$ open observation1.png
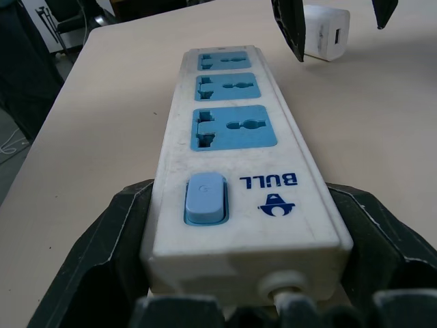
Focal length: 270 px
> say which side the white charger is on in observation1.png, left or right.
right
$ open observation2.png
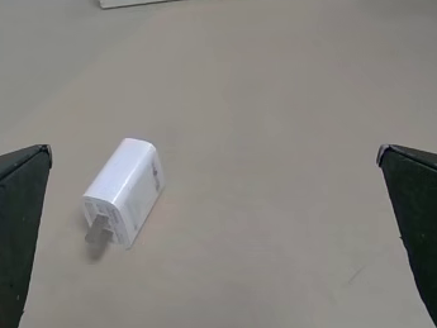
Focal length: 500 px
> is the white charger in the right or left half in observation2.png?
left
